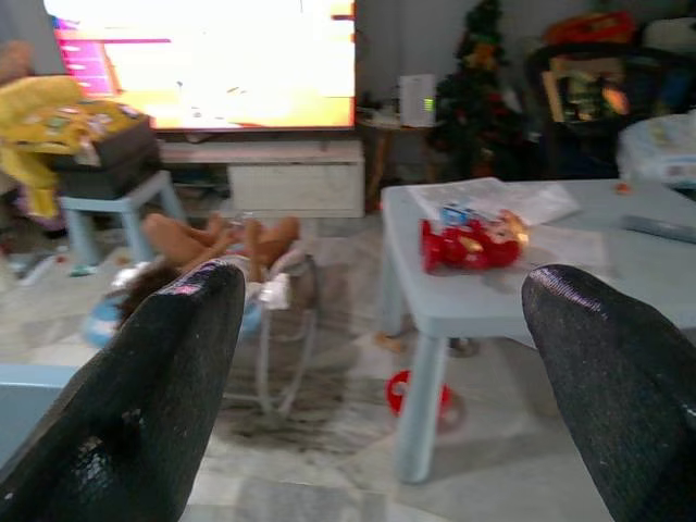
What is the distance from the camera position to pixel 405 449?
2.874 ft

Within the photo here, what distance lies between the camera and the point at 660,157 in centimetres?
119.7

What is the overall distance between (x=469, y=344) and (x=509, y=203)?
46.2cm

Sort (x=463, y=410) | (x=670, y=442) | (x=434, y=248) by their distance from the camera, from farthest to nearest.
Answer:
(x=463, y=410), (x=434, y=248), (x=670, y=442)

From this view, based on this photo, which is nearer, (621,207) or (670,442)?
(670,442)

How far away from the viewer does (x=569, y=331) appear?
0.083 meters

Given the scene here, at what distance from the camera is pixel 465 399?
109.2 centimetres

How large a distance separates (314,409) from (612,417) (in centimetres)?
107.8

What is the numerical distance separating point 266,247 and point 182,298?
1.173m

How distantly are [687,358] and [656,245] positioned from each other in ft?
3.171

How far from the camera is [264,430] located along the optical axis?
3.400ft

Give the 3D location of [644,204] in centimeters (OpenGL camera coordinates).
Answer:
(67.1, 11.3, -99.1)

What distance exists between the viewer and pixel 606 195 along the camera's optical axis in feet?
3.397

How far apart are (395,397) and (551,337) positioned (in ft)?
3.338

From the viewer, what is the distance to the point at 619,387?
0.069 metres

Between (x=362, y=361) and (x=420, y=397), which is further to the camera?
(x=362, y=361)

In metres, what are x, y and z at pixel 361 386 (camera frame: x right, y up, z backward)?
(0.038, -0.339, -1.139)

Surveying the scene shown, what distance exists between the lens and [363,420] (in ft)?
3.452

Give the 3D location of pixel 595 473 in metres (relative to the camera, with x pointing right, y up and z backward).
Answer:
(0.044, -0.038, -0.077)

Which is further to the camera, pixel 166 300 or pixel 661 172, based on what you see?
pixel 661 172

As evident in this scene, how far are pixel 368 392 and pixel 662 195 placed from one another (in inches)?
33.55

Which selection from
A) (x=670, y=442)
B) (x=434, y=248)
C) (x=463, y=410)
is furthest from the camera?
(x=463, y=410)

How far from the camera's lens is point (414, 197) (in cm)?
104.3
